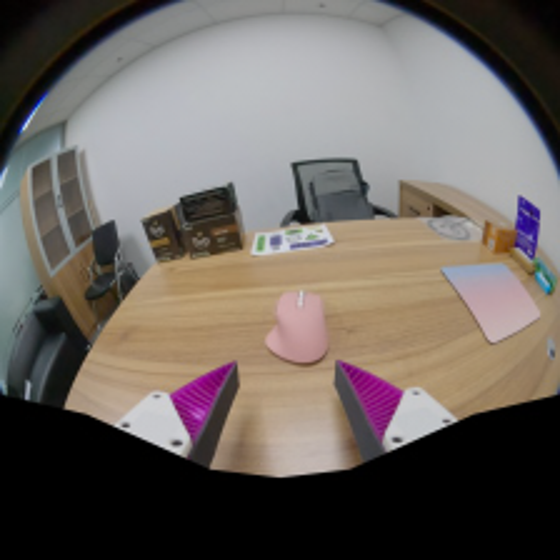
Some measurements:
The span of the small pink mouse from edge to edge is 6.2 cm.
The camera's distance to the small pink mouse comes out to 26.3 cm.
